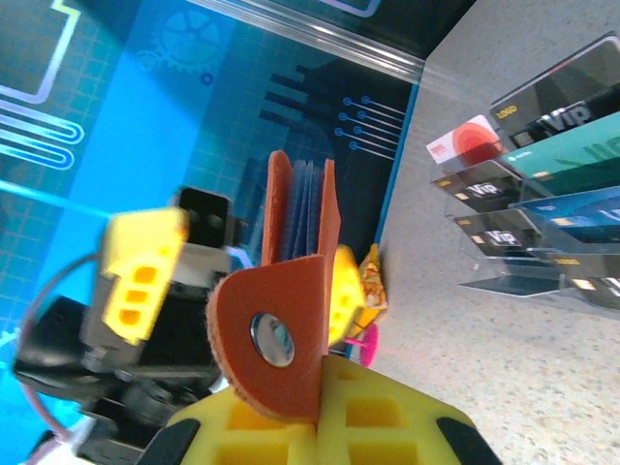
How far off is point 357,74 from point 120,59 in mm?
500

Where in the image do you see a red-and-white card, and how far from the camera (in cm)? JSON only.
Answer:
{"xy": [465, 145], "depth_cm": 29.0}

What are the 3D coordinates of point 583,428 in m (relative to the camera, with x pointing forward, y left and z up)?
(0.238, -0.173, -0.122)

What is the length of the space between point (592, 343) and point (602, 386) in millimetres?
27

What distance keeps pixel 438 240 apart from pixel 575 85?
33.3 cm

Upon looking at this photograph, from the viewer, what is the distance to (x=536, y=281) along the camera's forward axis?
28.7 cm

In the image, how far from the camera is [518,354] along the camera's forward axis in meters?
0.308

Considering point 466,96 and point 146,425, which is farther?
point 466,96

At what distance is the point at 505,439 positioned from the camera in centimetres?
29.5

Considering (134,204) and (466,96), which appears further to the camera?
(134,204)

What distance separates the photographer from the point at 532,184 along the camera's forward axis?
9.73 inches

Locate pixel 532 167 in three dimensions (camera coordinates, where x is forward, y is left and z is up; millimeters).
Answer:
(231, -136, 43)

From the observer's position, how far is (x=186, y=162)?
0.772 metres

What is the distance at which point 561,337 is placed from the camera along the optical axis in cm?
27.4

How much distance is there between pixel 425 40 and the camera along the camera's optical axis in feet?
2.582

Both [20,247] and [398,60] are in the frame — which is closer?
[20,247]

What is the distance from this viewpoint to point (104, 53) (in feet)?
2.505

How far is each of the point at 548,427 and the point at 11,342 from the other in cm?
84.3
